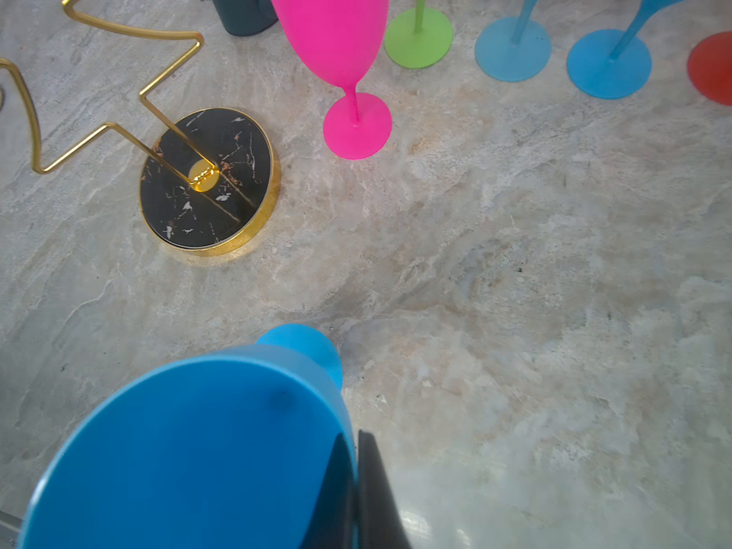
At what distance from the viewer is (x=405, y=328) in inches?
11.35

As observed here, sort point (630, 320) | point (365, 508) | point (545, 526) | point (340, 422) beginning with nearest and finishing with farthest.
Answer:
point (365, 508) → point (340, 422) → point (545, 526) → point (630, 320)

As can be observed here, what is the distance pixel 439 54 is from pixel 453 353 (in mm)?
296

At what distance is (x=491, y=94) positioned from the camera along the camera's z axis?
1.067 ft

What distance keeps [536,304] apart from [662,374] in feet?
0.344

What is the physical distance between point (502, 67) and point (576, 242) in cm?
18.6

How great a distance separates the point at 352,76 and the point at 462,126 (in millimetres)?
137

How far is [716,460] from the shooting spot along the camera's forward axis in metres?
0.246

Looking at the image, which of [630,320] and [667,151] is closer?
[630,320]

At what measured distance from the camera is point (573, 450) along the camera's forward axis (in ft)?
0.840

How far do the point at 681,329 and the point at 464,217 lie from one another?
0.638ft

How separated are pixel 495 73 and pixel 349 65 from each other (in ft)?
0.616

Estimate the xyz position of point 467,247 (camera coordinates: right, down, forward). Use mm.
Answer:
(96, -24, 297)

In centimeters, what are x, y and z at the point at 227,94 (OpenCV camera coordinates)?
(-16.6, -20.1, 36.2)

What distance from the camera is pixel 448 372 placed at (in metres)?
0.277

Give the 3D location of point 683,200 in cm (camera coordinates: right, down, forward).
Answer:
(28.1, -6.1, 28.5)

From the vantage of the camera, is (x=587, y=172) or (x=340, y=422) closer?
(x=340, y=422)

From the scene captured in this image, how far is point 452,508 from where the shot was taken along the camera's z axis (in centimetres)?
25.7

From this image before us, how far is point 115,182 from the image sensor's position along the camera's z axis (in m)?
0.357

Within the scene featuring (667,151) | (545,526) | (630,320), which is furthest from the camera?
(667,151)

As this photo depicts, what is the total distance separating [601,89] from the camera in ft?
1.020

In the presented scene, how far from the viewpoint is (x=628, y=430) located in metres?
0.255
